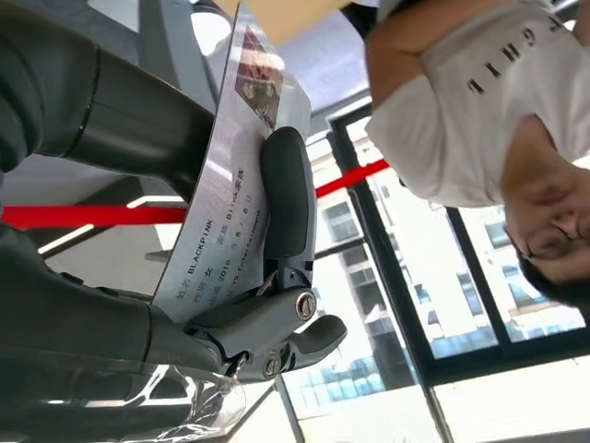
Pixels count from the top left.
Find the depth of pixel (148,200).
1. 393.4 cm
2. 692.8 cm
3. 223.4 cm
3
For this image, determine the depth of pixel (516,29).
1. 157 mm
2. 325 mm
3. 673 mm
3
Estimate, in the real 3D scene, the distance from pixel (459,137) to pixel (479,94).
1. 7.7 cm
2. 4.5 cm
1
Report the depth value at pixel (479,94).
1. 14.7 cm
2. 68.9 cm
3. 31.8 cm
2
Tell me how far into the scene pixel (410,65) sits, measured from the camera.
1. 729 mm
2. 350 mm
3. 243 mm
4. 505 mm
1
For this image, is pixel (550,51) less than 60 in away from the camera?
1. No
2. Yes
2
